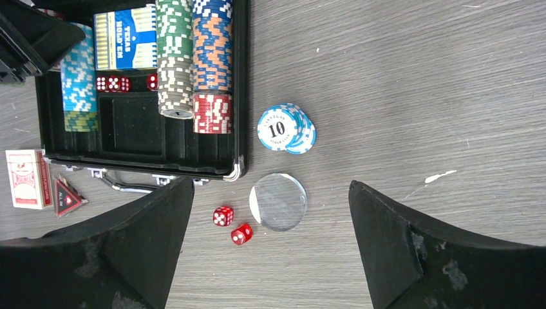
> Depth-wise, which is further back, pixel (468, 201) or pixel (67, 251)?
Pixel (468, 201).
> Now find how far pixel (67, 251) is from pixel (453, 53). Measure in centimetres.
28.9 cm.
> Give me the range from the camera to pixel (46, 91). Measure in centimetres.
36.9 cm.
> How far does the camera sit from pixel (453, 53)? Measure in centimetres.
23.8 cm.
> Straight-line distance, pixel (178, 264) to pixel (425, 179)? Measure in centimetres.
31.1 cm.
